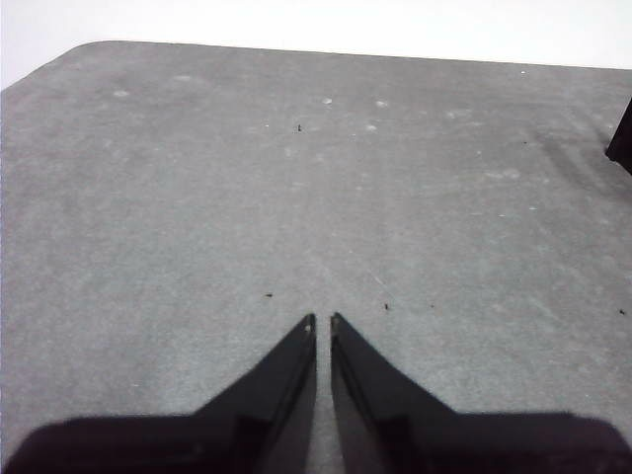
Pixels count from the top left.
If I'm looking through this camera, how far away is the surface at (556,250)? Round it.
It's about 13 inches away.
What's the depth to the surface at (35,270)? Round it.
Somewhere near 11 inches.
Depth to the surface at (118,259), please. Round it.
The surface at (118,259) sits about 12 inches away.
